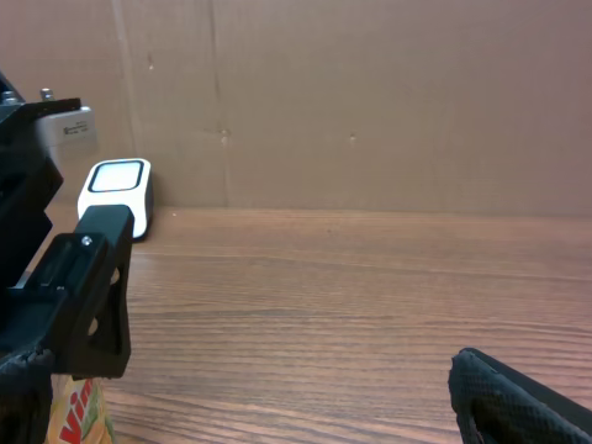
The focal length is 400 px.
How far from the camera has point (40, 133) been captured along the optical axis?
15.6 centimetres

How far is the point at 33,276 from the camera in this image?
12.1 centimetres

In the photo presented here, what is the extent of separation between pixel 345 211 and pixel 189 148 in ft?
0.869

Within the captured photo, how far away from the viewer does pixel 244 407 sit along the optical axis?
30.3 centimetres

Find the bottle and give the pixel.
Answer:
(80,413)

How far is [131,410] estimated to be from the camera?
0.297 meters

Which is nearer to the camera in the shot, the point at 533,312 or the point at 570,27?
the point at 533,312

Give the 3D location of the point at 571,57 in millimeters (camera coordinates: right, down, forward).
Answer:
(340, -204, 525)

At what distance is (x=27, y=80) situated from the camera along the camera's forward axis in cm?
59.3

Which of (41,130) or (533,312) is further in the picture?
(533,312)

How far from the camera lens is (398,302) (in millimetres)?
425

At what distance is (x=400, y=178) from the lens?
61.0cm

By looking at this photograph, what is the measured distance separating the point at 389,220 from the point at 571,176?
0.253 m

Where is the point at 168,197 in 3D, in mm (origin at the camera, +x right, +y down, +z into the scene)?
(-216, -41, 658)

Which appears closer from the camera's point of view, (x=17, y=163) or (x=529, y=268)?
(x=17, y=163)

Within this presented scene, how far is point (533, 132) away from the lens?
0.567 m

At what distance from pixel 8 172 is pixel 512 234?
58.2cm

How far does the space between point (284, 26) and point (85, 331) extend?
20.08 inches
